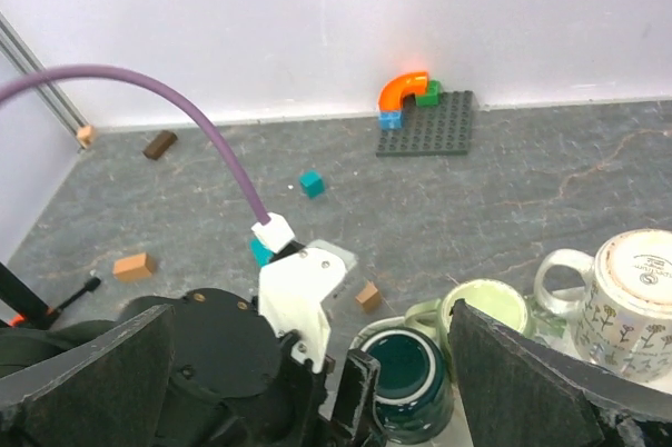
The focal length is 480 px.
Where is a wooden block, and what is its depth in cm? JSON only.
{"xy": [136, 267], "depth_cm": 67.3}
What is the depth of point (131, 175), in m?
0.841
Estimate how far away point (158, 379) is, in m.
0.134
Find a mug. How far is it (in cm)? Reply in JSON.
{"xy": [653, 275], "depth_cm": 37.0}
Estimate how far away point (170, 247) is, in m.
0.708
